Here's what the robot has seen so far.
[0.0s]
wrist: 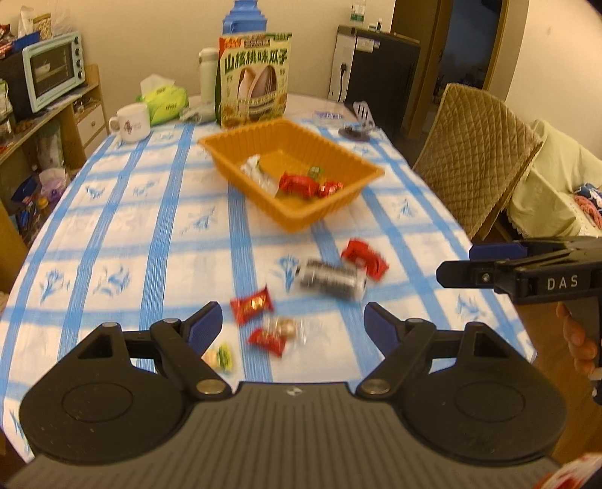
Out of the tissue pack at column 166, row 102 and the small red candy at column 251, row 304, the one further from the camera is the tissue pack.
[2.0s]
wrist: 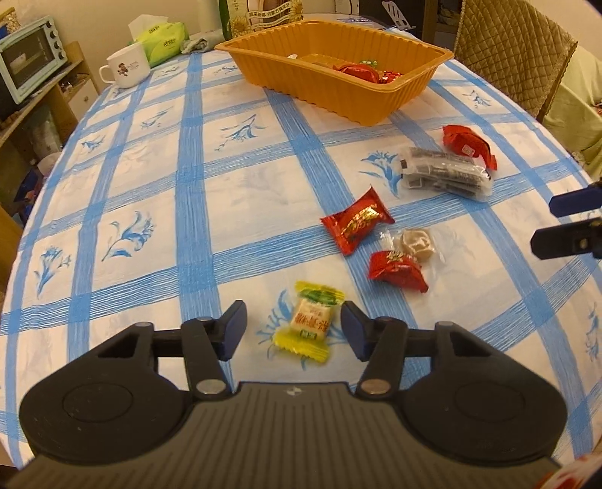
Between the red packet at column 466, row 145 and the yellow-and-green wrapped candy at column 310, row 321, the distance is 9.0 inches.
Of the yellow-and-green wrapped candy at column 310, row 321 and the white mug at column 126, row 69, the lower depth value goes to the yellow-and-green wrapped candy.
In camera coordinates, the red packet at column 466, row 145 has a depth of 9.2 inches.
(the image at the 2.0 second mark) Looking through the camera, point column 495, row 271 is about 6.8 inches away.
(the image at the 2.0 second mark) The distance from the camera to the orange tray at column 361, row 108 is 10.2 inches.
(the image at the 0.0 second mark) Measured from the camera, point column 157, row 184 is 18.8 inches away.
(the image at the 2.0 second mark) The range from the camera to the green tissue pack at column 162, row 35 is 19.3 inches.
